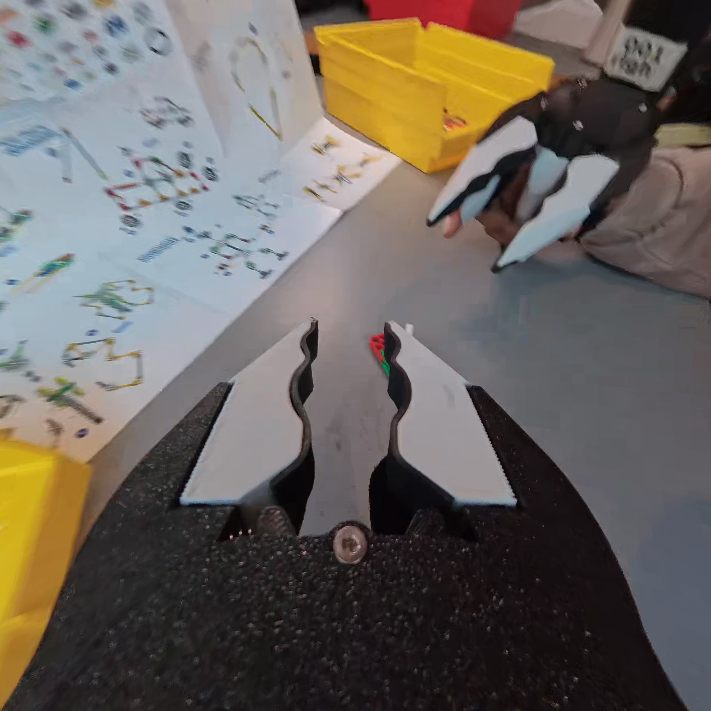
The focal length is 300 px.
I need to know: is the surface at (249, 29) over 73 cm from the camera? (yes/no)
Answer: No
How much distance lies between the surface at (249, 29) and the surface at (94, 83), point to point (cm)?
Answer: About 18.6 cm
Distance, the surface at (563, 452) to the surface at (49, 467) (cm)?
Answer: About 29.7 cm
Find the depth of the surface at (94, 83). In cm, please.
Answer: About 25.5 cm
What's the as-the-crow-flies distance from the surface at (136, 376) to the surface at (427, 118) (cm)?
Answer: About 42.8 cm
distance from camera to the surface at (152, 252) (cm)?
Answer: About 30.4 cm
Report the depth value at the surface at (49, 467). In cm, please.
Answer: About 14.0 cm
